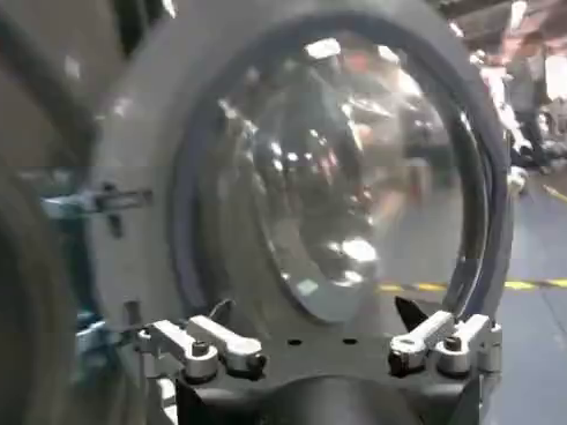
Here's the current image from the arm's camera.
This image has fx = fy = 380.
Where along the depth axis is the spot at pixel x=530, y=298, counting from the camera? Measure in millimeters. From where the picture was taken, the spot at pixel x=530, y=298 is about 1427 mm away.
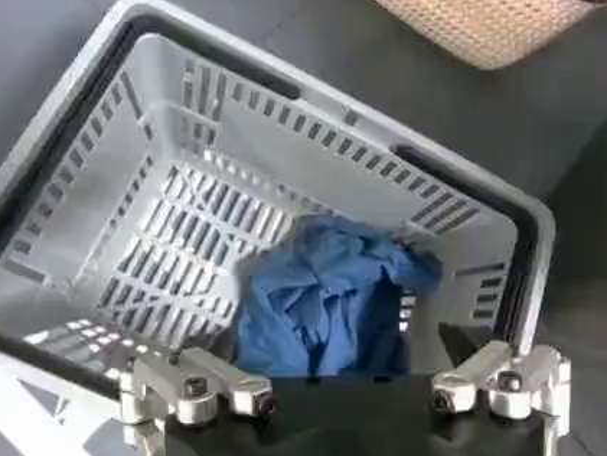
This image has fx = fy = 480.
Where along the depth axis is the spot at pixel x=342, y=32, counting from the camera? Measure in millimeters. From where the picture was taken, the spot at pixel x=342, y=32 is about 703 mm away.
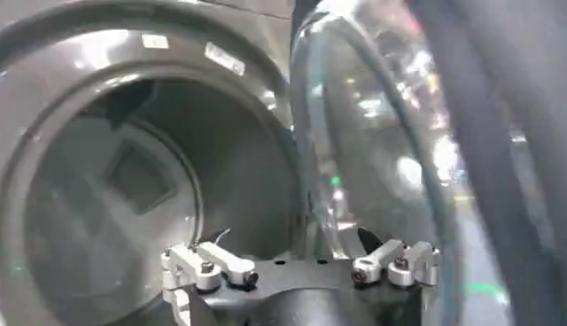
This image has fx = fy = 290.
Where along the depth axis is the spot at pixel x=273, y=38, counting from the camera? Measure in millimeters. From where the picture was taken, the spot at pixel x=273, y=38 is about 537 mm away.
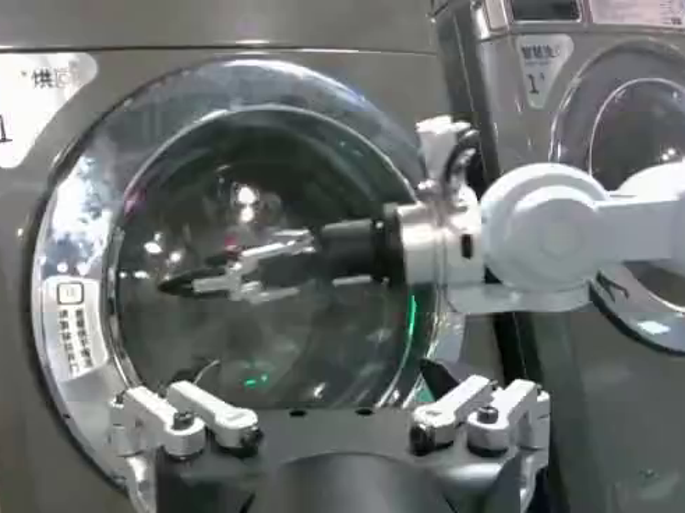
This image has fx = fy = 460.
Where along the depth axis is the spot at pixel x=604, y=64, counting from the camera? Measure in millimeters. From where the picture was taken, the spot at pixel x=604, y=64 is about 886 mm away.
